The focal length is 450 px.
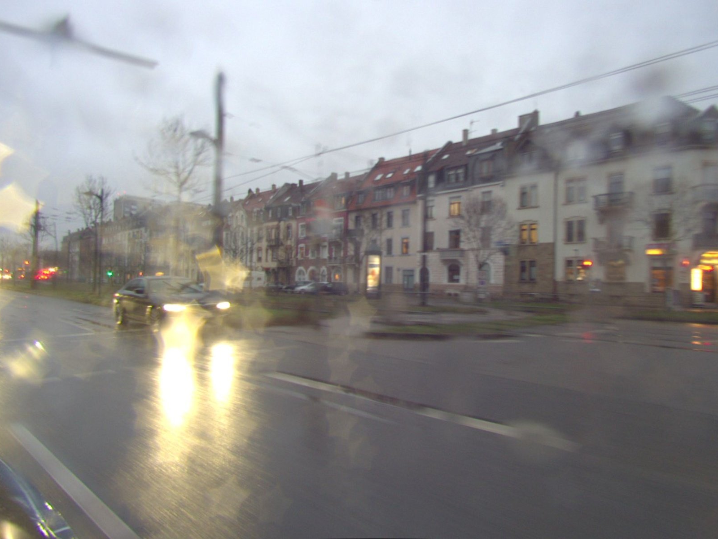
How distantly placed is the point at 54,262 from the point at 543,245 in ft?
139

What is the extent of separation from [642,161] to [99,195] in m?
38.5

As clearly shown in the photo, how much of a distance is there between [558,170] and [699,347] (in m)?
34.1

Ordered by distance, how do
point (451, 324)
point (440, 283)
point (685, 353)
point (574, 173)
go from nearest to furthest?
1. point (685, 353)
2. point (451, 324)
3. point (574, 173)
4. point (440, 283)

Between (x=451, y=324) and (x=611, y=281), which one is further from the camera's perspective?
(x=611, y=281)

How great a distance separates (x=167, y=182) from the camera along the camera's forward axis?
19.2 metres

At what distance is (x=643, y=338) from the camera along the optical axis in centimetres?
992

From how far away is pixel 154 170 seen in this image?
62.4ft

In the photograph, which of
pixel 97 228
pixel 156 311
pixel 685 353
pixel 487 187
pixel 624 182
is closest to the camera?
pixel 685 353

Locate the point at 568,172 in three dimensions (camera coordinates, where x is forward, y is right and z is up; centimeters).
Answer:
(3865, 1845, 834)

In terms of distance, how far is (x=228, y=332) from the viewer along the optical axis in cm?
1177

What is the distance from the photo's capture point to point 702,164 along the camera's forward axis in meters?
31.9

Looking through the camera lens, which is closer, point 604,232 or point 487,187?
point 604,232

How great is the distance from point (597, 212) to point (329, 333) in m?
32.6

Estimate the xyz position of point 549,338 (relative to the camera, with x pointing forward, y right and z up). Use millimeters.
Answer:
(9735, 4213, -1495)

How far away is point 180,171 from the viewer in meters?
20.0

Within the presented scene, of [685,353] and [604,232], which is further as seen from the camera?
[604,232]

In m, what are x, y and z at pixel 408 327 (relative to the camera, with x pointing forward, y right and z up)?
(10.80, 1.21, -1.37)

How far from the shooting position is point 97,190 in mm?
29337

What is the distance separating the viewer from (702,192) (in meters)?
31.7

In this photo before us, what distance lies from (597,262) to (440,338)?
31.8 metres

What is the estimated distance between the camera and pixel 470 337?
10.1 metres

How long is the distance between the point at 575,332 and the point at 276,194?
241 ft
